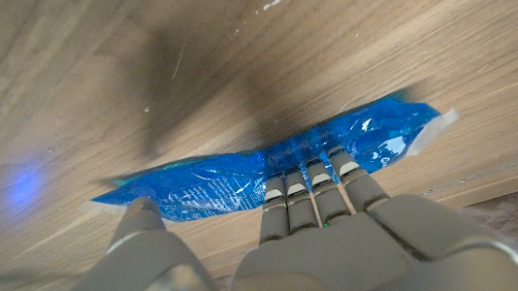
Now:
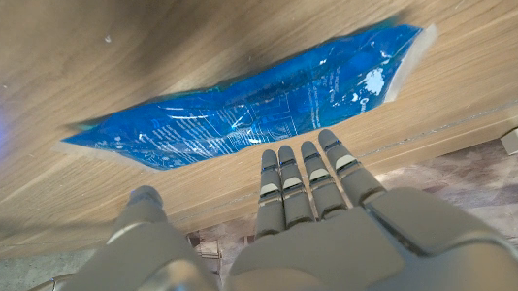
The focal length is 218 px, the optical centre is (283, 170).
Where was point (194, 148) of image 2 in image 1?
[215, 204]
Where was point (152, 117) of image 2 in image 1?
[181, 176]
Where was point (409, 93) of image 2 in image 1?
[433, 147]
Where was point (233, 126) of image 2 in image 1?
[256, 186]
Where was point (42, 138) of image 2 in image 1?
[73, 194]
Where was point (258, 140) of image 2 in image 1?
hidden
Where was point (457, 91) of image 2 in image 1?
[484, 144]
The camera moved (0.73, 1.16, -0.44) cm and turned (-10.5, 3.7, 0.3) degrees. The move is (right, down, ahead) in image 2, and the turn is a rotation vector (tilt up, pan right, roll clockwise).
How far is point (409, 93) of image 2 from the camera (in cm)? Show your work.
Match in image 1: (433, 147)
Lens distortion: small, but non-square pixels can throw off triangulation
Depth ≈ 24.6 cm
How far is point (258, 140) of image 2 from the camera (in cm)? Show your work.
Match in image 1: hidden, so can't triangulate
Depth ≈ 23.3 cm
